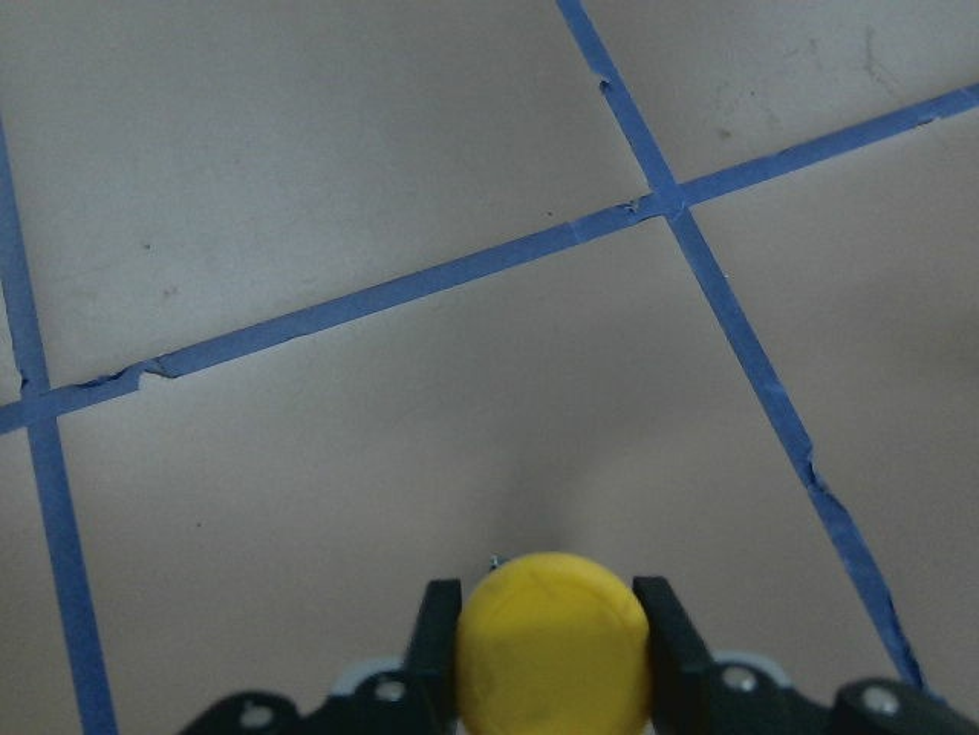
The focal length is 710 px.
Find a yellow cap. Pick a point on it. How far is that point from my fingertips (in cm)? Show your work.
Where the fingertips would meet: at (544, 623), depth ≈ 16.0 cm
Yellow cap: at (552, 634), depth ≈ 13.8 cm
Forward = object depth - fingertip depth = 13.8 - 16.0 = -2.2 cm
Right of the fingertips ≈ 0.0 cm
Down from the fingertips ≈ -0.6 cm
Distance = √(forward² + right² + down²) = √((-2.2)² + 0.0² + (-0.6)²) = 2.3 cm
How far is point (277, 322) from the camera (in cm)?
25.8
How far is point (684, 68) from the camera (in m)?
0.292
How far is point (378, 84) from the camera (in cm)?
29.0
